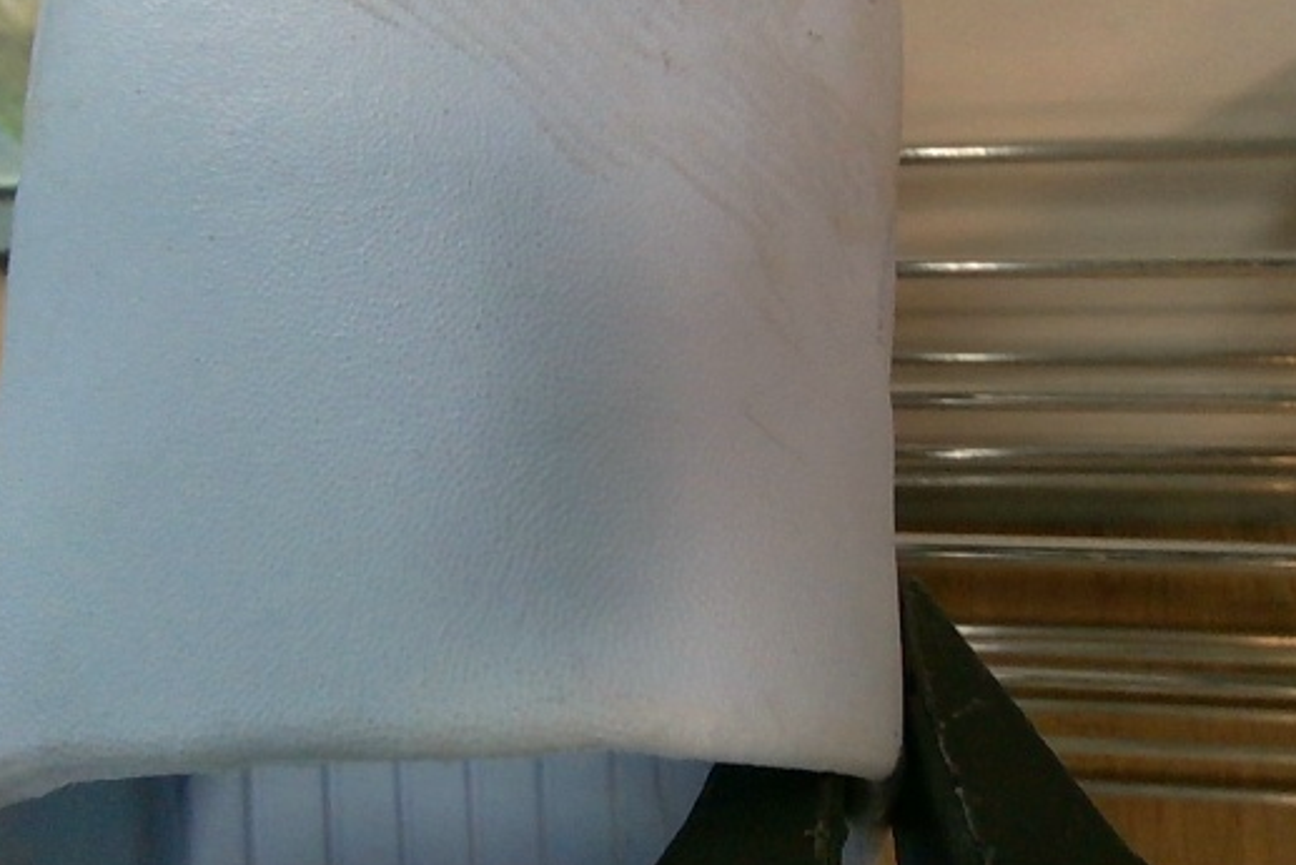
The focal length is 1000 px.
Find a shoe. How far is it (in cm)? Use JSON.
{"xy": [437, 465], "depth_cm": 6.8}
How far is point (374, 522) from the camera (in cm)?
6.7
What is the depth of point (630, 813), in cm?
10.7
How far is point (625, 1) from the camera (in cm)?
7.7
